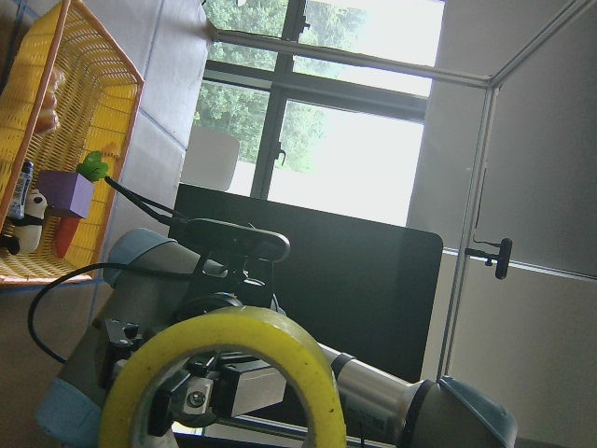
Operator: The spot at pixel (358,290): less than 13ft from camera? Answer in JSON.
Robot: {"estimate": true}
Operator: What's the straight distance from the spot at pixel (322,126) over to the spot at pixel (135,109), in feet? Answer in JSON.
Robot: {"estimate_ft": 6.6}
Operator: Given 2ft, is the spot at pixel (76,170) nearer the camera than that? Answer in JSON.
Robot: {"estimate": false}
Operator: Find out if the spot at pixel (135,109) is farther than 6ft from the camera
Answer in JSON.
Robot: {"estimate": false}
Operator: Is the camera more than 5ft away from the spot at pixel (322,149)? Answer in JSON.
Robot: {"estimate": true}
Operator: Which lies at the greater depth: the spot at pixel (251,108) or the spot at pixel (538,352)? Answer in JSON.
Robot: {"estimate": "spot at pixel (251,108)"}
Operator: Compute the depth of the spot at pixel (322,126) in camera coordinates. Answer in feet. Answer in JSON.
Robot: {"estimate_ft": 9.0}
